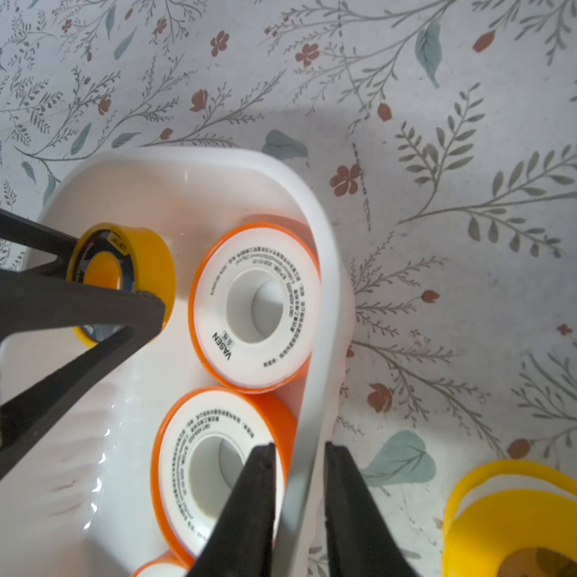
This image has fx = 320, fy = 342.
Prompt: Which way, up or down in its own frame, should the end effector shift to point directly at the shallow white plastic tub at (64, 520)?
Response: down

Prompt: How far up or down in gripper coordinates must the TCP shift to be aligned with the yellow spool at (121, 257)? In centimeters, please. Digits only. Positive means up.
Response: 3.6

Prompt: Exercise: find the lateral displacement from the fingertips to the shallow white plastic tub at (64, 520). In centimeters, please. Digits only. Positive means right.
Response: -13.9

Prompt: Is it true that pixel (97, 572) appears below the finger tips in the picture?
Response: yes

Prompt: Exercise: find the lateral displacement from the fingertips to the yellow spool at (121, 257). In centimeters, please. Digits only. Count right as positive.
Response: -7.5

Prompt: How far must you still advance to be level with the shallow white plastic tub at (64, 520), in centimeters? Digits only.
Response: 4.8

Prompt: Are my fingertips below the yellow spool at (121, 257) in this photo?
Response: yes

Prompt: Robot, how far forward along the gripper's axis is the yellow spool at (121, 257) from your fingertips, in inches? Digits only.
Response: 2.4

